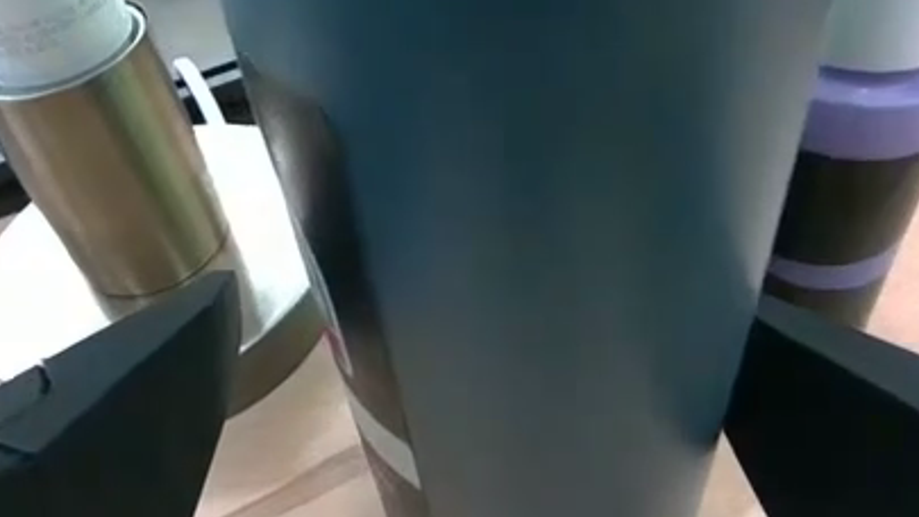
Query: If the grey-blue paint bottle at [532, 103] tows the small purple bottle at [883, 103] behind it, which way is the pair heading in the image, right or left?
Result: left
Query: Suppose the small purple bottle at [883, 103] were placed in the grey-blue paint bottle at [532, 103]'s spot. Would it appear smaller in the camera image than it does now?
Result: no
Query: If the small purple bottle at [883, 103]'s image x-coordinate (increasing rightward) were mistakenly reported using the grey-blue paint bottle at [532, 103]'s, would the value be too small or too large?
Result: too small
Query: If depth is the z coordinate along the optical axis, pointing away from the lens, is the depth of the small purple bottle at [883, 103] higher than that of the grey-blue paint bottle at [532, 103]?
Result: yes
